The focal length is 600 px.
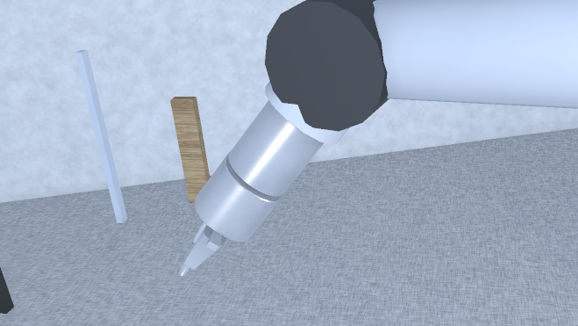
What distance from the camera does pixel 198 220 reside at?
276.5 cm

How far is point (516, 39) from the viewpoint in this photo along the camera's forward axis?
0.346 metres

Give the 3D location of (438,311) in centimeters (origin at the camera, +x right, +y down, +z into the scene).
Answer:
(51.2, 50.6, 203.1)

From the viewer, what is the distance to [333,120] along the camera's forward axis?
18.00 inches

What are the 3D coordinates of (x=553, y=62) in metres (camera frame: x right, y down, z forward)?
(0.151, -0.057, 0.333)

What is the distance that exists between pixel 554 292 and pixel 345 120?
1.892 m

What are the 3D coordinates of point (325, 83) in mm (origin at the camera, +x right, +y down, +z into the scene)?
(28, -60, 447)

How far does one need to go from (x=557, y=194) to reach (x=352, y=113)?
2490 mm

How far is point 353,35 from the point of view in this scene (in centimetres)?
41.9

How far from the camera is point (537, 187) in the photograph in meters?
2.717

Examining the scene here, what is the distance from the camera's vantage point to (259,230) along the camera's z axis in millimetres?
2627

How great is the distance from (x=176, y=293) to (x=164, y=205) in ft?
2.383

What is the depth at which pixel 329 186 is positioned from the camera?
9.614 ft

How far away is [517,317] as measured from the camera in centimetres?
196.1

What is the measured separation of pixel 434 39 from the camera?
0.386 metres
